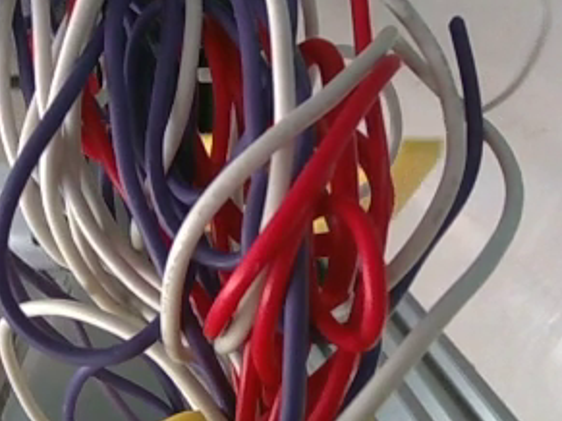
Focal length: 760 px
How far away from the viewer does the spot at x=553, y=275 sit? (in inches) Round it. 13 inches
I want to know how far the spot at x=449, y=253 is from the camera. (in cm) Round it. 39 centimeters
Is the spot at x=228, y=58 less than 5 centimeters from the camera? no
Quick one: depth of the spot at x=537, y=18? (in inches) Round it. 14 inches
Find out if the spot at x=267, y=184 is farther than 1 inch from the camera yes
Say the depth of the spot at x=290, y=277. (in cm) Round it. 8 centimeters
